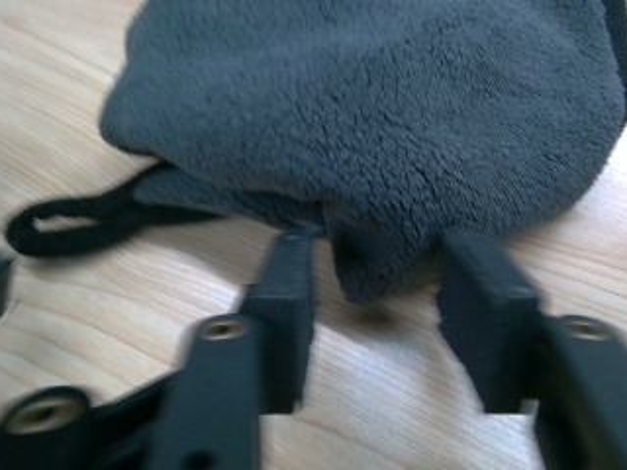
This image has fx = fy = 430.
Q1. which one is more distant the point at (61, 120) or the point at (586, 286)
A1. point at (61, 120)

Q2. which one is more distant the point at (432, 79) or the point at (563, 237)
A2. point at (563, 237)

